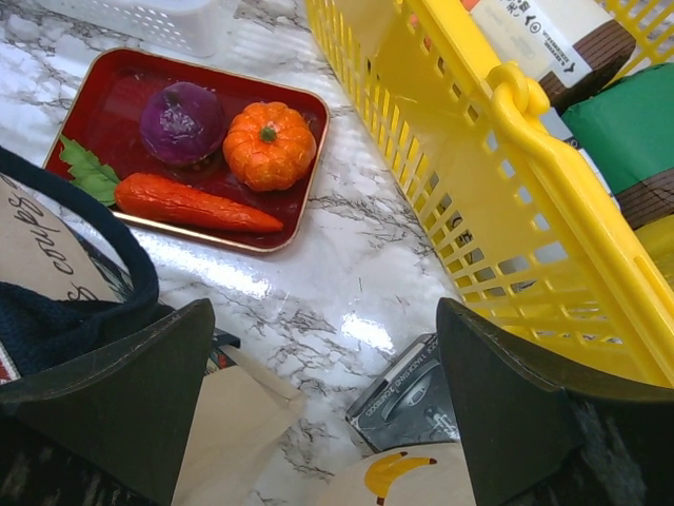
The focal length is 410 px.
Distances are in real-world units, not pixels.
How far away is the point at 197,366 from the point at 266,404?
0.530 feet

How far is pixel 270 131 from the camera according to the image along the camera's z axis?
0.350m

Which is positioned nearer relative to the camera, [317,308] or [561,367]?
[561,367]

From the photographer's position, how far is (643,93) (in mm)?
319

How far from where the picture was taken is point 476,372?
0.109m

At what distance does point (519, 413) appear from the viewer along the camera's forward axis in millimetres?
83

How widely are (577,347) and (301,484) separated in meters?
0.242

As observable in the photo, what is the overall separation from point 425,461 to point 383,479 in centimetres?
3.2

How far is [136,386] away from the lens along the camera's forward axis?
9.4 cm

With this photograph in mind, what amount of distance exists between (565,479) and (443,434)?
257 millimetres

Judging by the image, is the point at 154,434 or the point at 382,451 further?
the point at 382,451

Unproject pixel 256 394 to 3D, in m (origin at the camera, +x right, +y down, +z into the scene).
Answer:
(-0.057, 0.095, 0.280)

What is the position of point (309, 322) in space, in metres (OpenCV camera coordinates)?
(-0.027, 0.059, 0.369)

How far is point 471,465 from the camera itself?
0.375 ft

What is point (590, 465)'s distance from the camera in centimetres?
6.1

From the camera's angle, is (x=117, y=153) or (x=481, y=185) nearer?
(x=481, y=185)

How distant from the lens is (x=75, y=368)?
0.087m

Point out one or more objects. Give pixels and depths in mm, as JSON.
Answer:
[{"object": "red tray", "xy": [106, 95], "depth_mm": 413}, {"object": "onion", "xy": [181, 120], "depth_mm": 349}]
